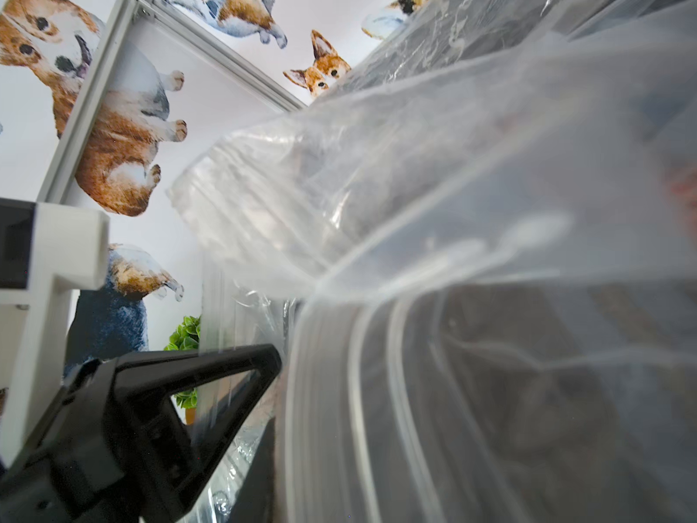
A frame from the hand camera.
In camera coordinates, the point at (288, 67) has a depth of 66.5 centimetres.
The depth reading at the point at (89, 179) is 47.8 centimetres.
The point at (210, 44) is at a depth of 61.2 centimetres.
